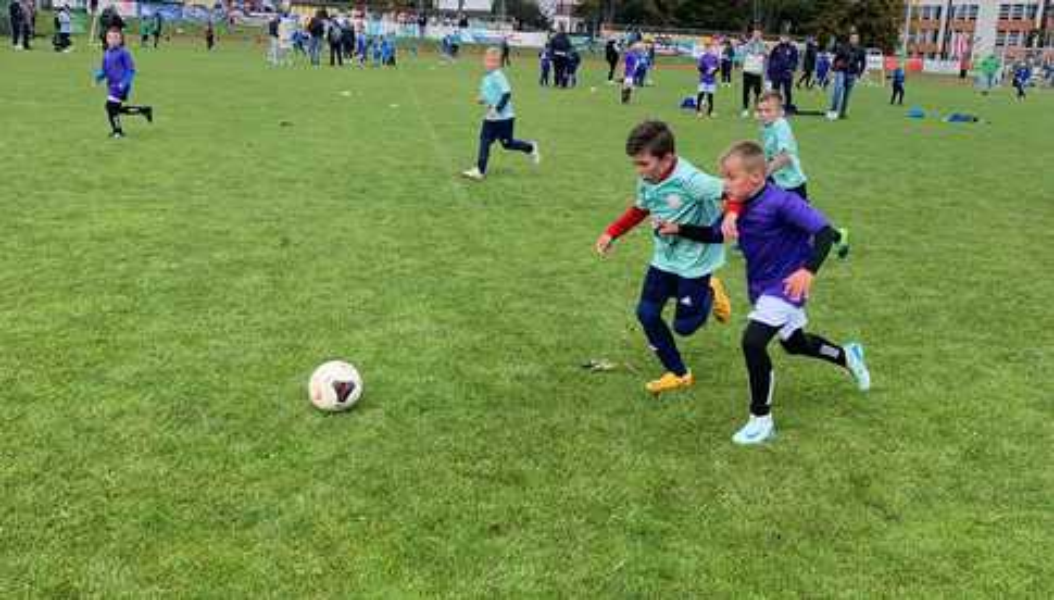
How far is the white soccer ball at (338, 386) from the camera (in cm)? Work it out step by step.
Edge pixels: (307, 386), (363, 386)
Actual size ≈ 30.5 cm
Size in pixels = 363 - 307 = 56 px
Focal length ≈ 980 px
Depth = focal length · actual size / size in pixels = 980 · 30.5 / 56 = 533.8 cm
